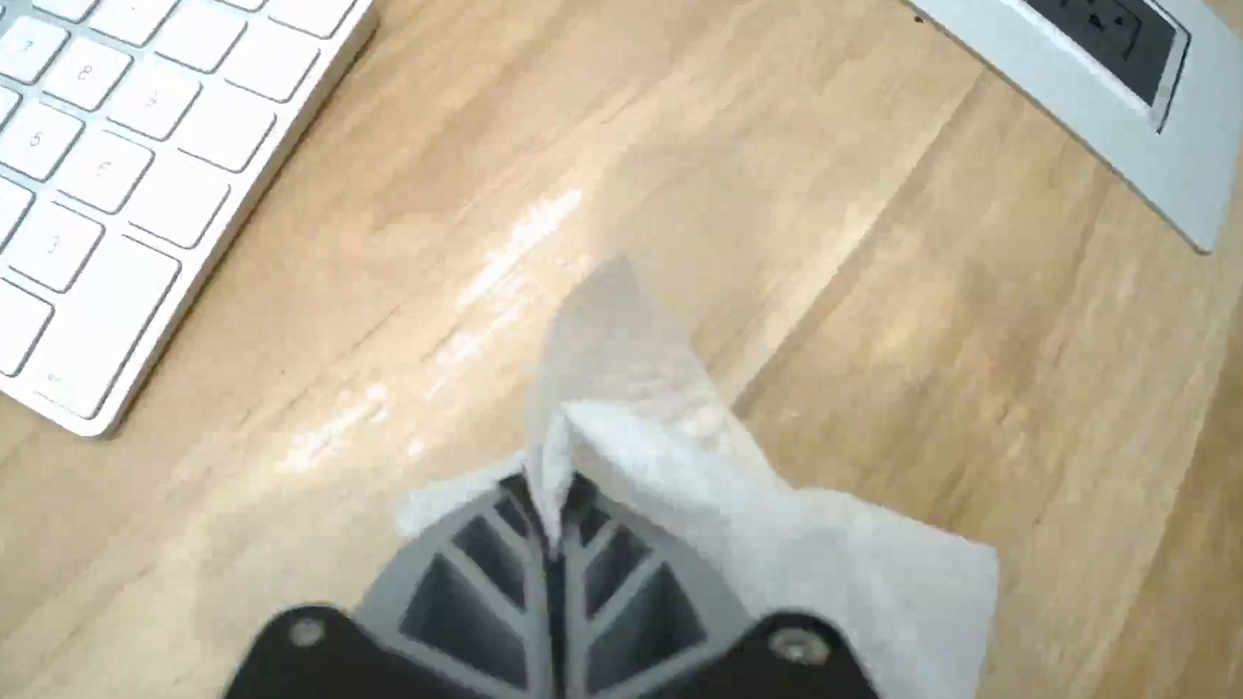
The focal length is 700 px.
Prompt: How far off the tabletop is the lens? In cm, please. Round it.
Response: The camera is at 13cm.

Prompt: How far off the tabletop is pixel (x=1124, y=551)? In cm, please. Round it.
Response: Its height is 0cm.

